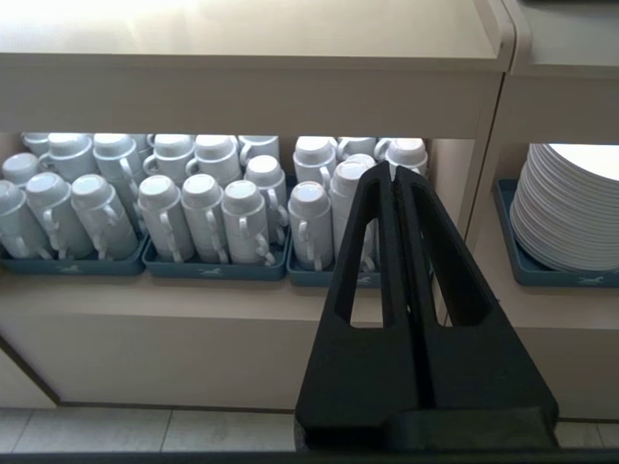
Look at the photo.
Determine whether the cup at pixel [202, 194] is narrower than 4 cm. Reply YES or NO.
NO

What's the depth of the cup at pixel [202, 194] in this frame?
83.2 cm or so.

